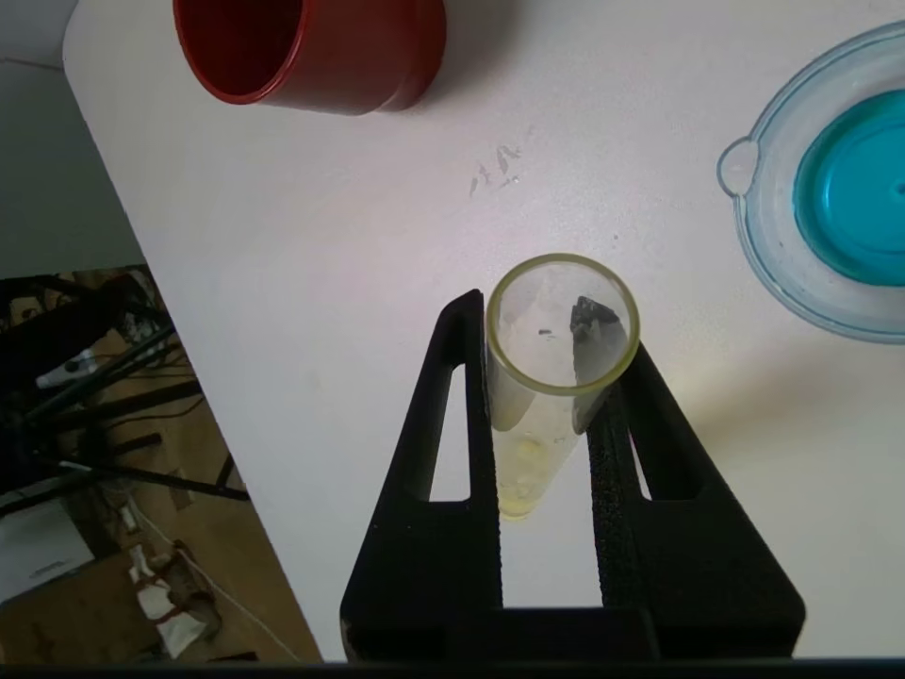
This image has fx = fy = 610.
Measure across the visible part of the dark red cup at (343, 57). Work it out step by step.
Actual span ~ 11.0 cm
Edges: (186, 57), (442, 57)
Span in the image = 442 - 186 = 256 px
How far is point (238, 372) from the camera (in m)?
0.43
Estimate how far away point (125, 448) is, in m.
2.13
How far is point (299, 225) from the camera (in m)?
0.37
